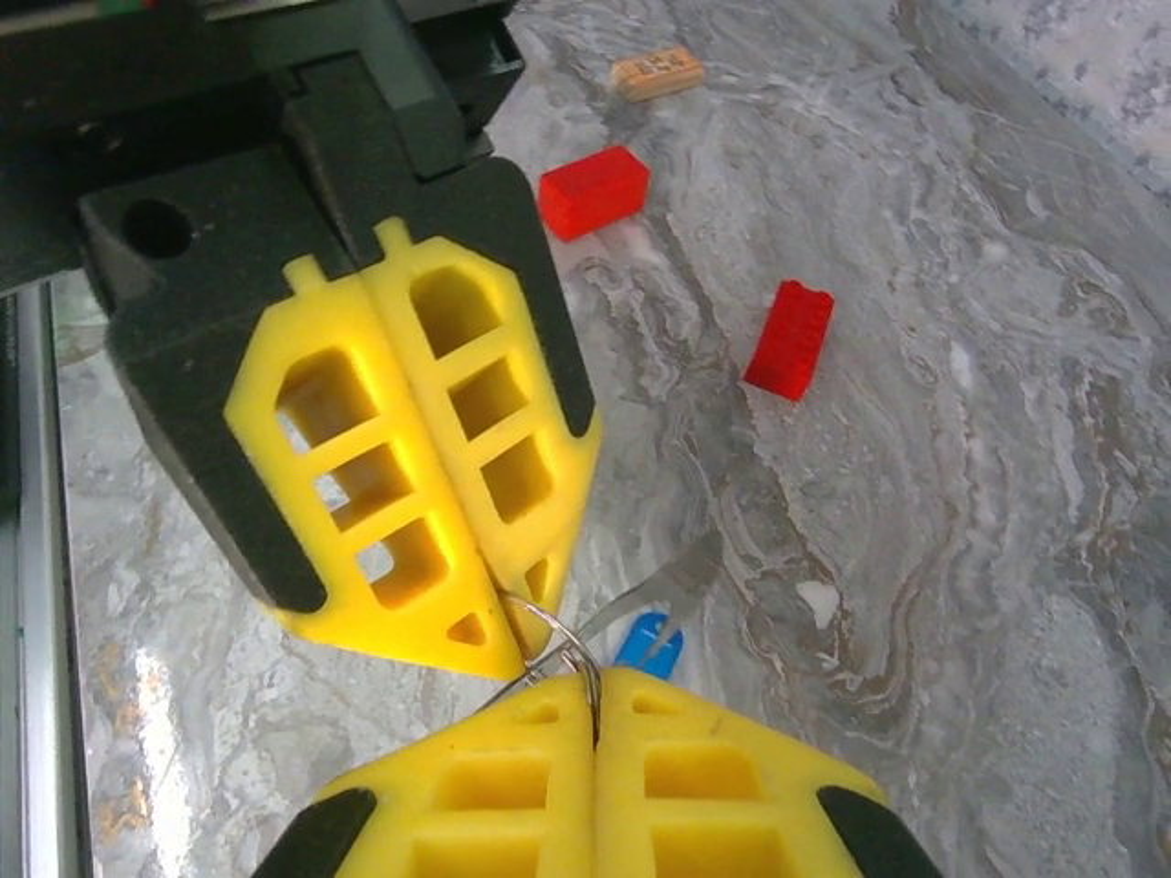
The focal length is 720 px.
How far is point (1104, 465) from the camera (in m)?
0.377
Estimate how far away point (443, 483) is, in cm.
9.0
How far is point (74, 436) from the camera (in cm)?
31.9
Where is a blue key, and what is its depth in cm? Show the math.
Pixel: (668, 659)
Edges: (629, 635), (678, 654)
Size in the image = sqrt((678 - 629)^2 + (654 - 635)^2) = 53 px
True size: about 2.2 cm
Distance from the camera = focal length * true size / size in the image = 720 * 2.2 / 53 = 29.9 cm
